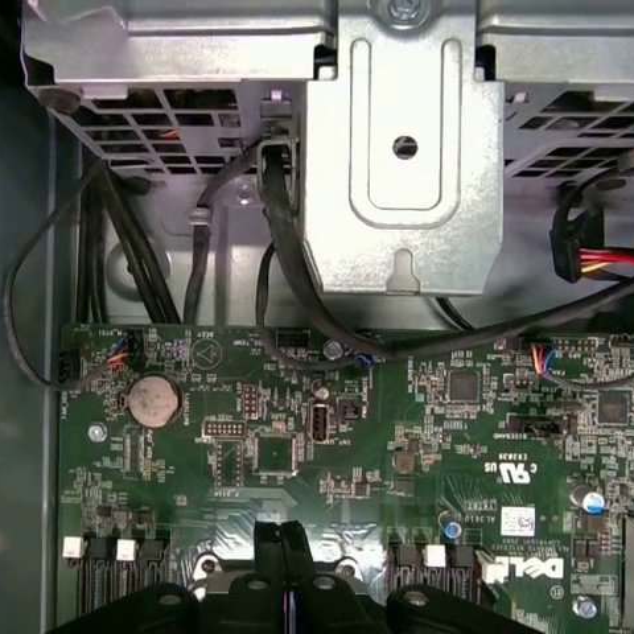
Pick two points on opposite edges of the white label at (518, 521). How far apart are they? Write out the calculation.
True size ≈ 1.4 cm
Edge pixels: (501, 521), (535, 521)
Apparent size = 535 − 501 = 34 px
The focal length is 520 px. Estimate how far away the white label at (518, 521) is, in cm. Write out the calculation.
Depth = focal length × true size / apparent size = 520 × 1.4 / 34 = 21.4 cm
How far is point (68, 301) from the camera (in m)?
0.222
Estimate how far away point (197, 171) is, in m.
0.213
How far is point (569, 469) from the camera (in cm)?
20.4
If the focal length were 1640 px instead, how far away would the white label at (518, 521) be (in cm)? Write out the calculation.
Depth = focal length × true size / apparent size = 1640 × 1.4 / 34 = 67.5 cm
